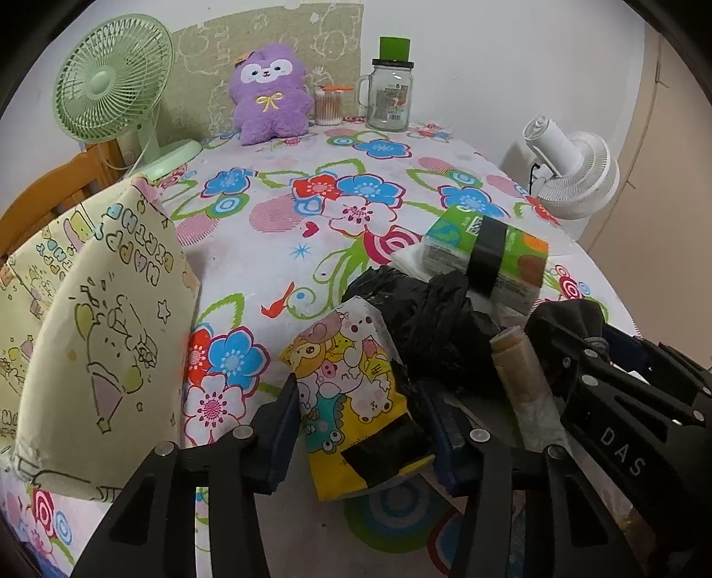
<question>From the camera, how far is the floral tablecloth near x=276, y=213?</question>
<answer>~23.4 centimeters</answer>
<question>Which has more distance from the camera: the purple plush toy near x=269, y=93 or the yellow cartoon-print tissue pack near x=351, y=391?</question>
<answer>the purple plush toy</answer>
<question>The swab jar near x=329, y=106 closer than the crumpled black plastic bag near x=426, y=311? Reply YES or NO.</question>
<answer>NO</answer>
